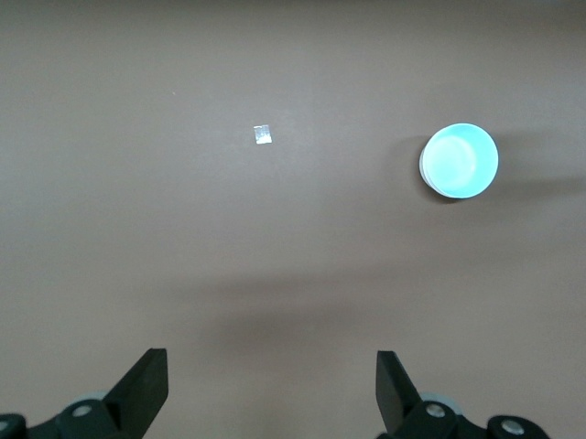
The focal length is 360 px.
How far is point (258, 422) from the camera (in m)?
0.647
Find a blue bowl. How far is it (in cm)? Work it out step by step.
Location: (459, 160)
Edges: (419, 160), (497, 160)
Size in the image = 497 - 419 = 78 px
Physical size ≈ 13.1 cm
Distance from the camera = focal length × physical size / size in the image = 360 × 13.1 / 78 = 60.5 cm
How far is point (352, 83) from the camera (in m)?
0.603
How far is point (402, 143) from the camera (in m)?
0.615
